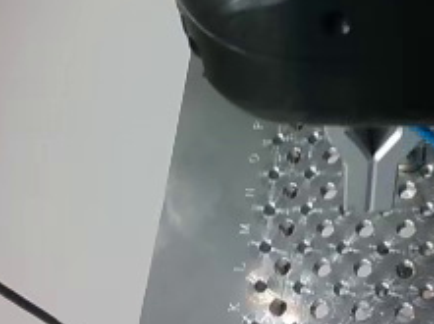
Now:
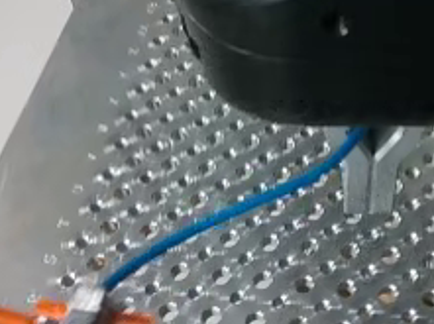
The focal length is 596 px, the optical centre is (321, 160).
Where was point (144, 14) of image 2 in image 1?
out of view
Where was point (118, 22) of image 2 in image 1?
out of view
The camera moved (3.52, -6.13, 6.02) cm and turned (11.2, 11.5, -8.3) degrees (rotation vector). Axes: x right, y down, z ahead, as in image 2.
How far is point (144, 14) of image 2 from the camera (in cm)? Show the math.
Same point in image 1: out of view, so can't triangulate
Depth ≈ 38.9 cm
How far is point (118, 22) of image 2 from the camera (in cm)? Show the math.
Same point in image 1: out of view, so can't triangulate
Depth ≈ 38.3 cm
